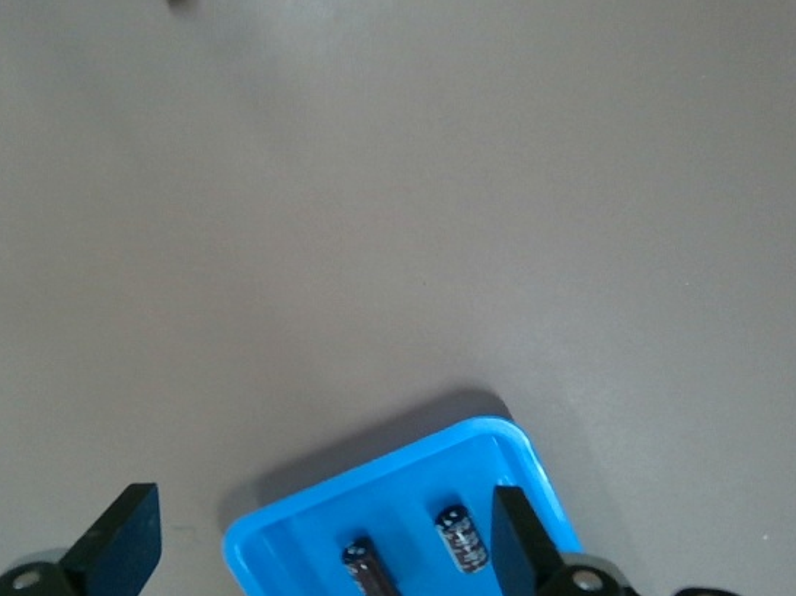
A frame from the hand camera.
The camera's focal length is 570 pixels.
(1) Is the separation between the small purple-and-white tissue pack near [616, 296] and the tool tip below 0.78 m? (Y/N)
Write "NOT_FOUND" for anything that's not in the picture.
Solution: NOT_FOUND
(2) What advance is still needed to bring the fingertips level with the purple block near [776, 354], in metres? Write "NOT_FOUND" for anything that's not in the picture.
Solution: NOT_FOUND
